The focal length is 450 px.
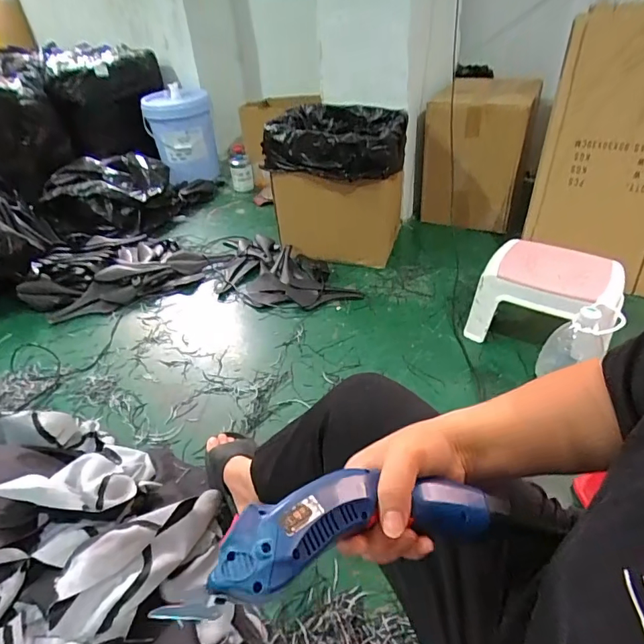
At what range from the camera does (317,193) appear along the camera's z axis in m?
1.33

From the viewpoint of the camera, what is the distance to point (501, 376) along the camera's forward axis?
1.07 metres

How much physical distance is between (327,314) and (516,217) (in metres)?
0.90

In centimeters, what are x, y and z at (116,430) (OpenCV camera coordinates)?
(-45.9, 24.2, 101.1)

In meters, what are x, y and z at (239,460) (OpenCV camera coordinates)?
(-0.147, 0.247, 0.806)

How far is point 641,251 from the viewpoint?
1226mm

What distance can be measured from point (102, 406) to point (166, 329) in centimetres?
29.5

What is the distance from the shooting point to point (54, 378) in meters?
1.16

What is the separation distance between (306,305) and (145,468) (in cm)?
62.4

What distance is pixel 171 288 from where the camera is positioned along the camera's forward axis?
1.43 metres

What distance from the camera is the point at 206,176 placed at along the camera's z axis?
206.5 centimetres

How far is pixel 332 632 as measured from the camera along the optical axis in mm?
683

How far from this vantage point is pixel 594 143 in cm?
123.0

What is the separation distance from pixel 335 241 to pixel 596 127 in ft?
2.60

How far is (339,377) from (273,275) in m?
0.47

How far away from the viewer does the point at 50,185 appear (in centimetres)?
167.2

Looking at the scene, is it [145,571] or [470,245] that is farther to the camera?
[470,245]

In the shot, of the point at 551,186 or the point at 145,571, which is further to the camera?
the point at 551,186

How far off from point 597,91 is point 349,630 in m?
1.41

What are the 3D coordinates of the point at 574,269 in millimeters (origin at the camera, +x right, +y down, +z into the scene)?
(587, -122, 1052)

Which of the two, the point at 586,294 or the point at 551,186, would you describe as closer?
the point at 586,294

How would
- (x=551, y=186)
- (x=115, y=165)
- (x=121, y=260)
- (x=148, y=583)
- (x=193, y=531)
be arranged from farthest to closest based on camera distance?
(x=115, y=165)
(x=121, y=260)
(x=551, y=186)
(x=193, y=531)
(x=148, y=583)

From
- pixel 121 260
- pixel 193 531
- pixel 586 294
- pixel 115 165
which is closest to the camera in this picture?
pixel 193 531
